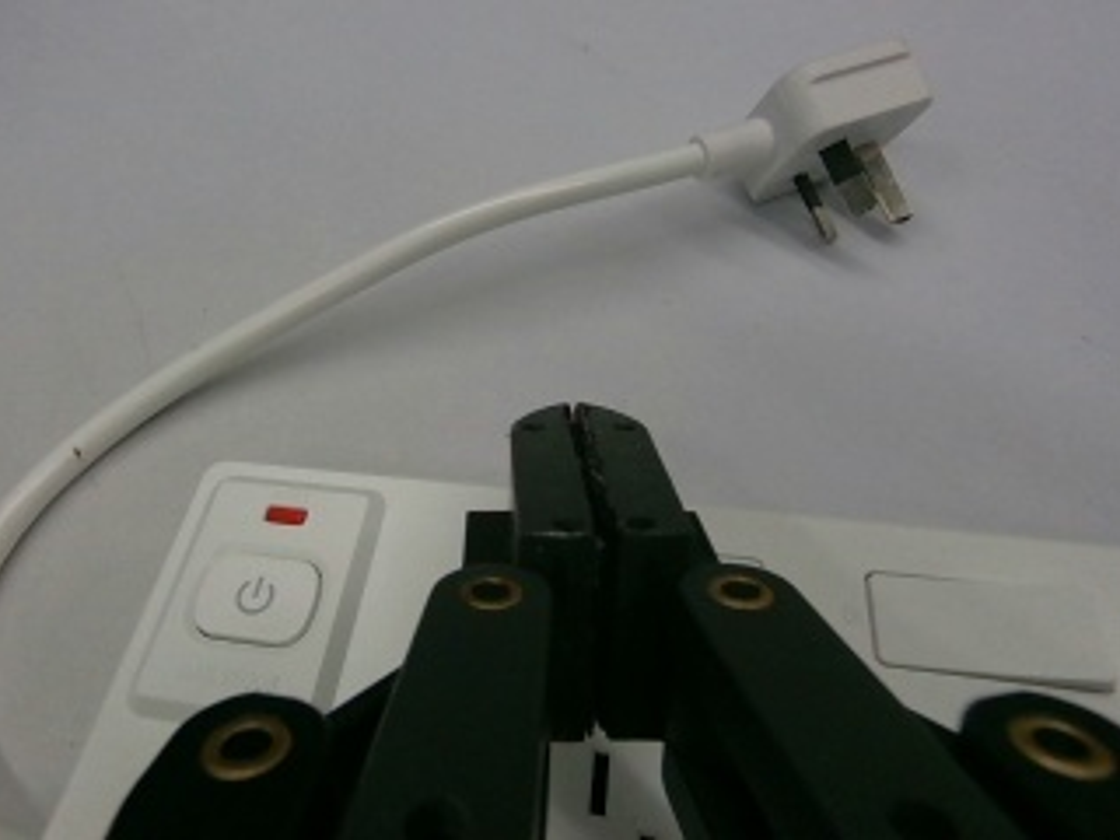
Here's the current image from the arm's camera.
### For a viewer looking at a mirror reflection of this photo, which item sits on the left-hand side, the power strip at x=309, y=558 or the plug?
the plug

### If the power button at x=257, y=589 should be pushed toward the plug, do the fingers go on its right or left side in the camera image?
left

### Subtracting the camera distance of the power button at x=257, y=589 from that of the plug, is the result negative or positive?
positive

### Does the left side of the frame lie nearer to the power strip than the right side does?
yes

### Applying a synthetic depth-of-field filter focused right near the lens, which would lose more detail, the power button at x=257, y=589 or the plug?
the plug

